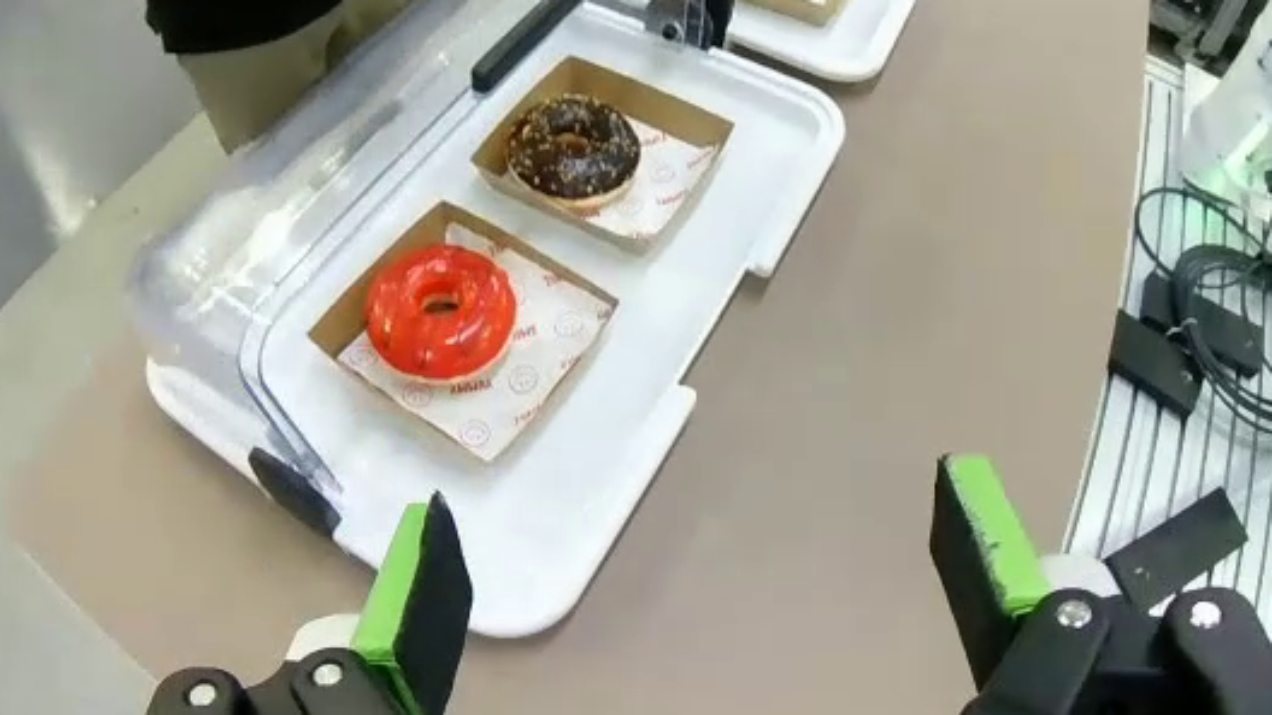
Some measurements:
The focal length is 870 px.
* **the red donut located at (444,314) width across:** 0.092 m
